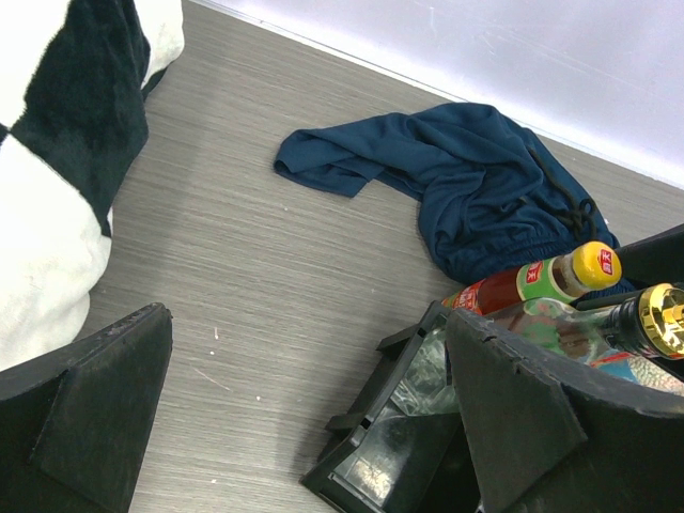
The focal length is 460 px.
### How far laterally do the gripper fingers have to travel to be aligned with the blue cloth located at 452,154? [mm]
157 mm right, more or less.

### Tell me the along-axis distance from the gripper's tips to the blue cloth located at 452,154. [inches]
Roughly 13.4 in ahead of the tips.

